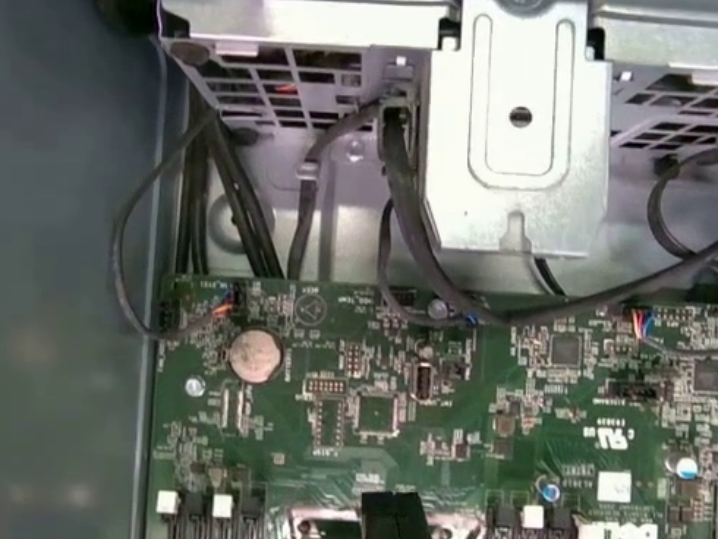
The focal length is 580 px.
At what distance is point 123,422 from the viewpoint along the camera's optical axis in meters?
0.208

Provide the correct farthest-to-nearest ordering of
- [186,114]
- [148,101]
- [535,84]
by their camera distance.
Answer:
[186,114], [148,101], [535,84]

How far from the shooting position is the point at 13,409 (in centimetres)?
13.7

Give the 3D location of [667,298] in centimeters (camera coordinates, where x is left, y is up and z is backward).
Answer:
(-12.8, -1.2, -24.0)

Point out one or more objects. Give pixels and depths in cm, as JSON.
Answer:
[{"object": "coin battery", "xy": [255, 353], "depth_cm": 22.4}, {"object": "metal drive cage", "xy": [519, 93], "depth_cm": 15.2}]

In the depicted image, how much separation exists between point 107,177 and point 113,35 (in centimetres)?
4.4

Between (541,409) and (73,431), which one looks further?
(541,409)

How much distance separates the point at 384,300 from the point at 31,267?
0.417ft

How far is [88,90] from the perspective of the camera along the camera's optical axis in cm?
16.5

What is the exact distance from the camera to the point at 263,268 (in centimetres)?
24.2

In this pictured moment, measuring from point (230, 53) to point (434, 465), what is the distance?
16.6cm

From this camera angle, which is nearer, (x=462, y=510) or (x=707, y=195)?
(x=462, y=510)

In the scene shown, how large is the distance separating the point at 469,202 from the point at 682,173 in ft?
0.491

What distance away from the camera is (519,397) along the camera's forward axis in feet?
0.756

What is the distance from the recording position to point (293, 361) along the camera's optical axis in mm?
230

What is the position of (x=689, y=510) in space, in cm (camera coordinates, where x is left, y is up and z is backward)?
(-13.1, -9.6, -22.7)

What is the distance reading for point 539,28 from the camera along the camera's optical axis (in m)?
0.153

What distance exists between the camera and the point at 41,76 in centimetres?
14.0
